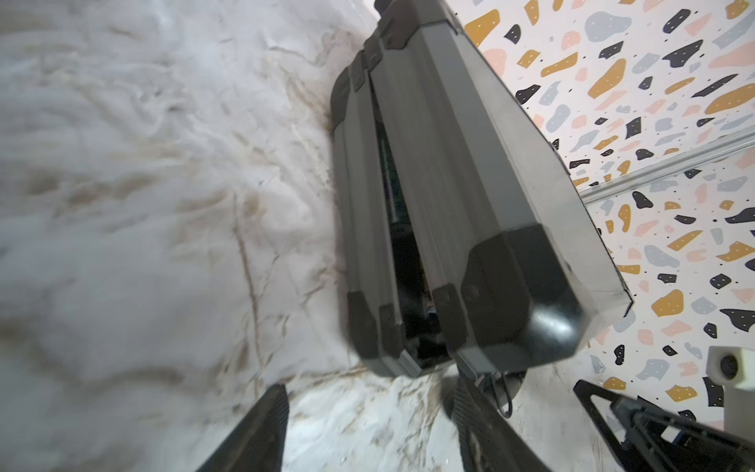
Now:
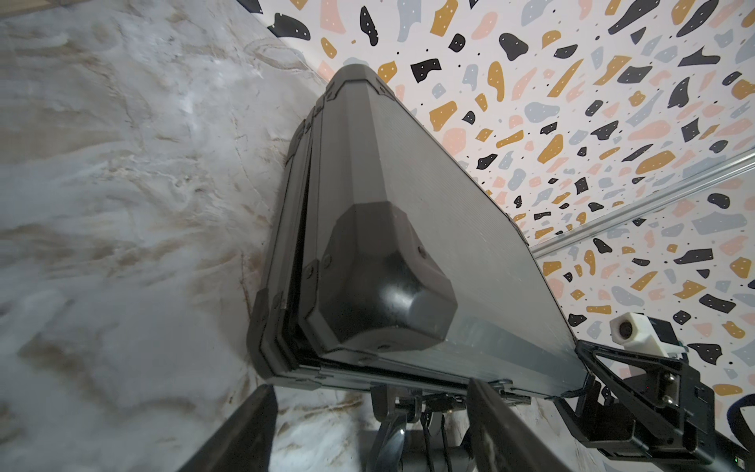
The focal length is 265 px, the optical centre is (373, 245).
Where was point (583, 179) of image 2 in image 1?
[637, 120]
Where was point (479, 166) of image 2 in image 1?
[516, 101]
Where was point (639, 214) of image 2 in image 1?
[694, 164]
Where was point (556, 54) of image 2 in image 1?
out of view
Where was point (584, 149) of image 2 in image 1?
[649, 79]
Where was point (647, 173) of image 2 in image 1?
[719, 113]
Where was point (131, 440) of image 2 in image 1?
[105, 418]
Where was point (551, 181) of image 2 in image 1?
[599, 121]
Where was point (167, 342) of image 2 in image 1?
[143, 302]
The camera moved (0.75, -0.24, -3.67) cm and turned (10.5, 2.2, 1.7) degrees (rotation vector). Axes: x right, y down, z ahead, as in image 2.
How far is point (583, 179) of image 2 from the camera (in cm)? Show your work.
Same point in image 1: (637, 120)
Lens distortion: small, but non-square pixels can throw off triangulation
Depth ≈ 61.5 cm
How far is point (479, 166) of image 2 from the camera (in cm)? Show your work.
Same point in image 1: (516, 101)
Lens distortion: small, but non-square pixels can throw off triangulation
Depth ≈ 56.2 cm
